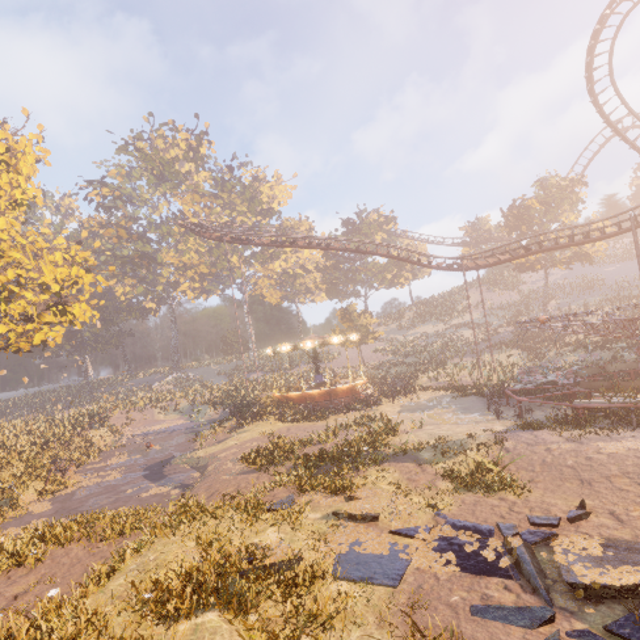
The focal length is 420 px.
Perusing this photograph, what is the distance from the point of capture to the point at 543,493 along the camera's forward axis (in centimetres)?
1081

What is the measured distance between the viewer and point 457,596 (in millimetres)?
7087

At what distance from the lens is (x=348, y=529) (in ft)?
33.0

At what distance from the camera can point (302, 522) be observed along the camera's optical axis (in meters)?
10.5

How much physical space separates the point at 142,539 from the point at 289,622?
5.16 m

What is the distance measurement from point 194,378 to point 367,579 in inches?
2358

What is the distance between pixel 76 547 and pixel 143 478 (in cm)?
901

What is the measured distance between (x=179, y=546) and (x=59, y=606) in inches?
94.0

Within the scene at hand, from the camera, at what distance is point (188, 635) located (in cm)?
653

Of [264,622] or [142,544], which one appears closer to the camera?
[264,622]

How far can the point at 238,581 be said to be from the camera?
758 cm

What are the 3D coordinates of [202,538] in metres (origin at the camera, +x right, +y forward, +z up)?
(-2.61, 8.95, -4.85)

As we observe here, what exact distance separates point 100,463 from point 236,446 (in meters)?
9.85

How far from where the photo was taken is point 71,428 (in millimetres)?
32308

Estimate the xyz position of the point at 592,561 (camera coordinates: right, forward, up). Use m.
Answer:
(4.63, 7.22, -4.15)

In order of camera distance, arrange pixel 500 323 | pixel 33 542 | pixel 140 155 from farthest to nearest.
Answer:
pixel 140 155 → pixel 500 323 → pixel 33 542

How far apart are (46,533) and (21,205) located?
19.8 meters

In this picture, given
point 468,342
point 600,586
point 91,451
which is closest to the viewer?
point 600,586

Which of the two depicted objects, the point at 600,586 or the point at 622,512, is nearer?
the point at 600,586

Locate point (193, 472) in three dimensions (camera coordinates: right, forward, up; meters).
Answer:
(-5.97, 19.09, -7.20)

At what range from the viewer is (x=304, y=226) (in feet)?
243

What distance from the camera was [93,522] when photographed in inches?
478
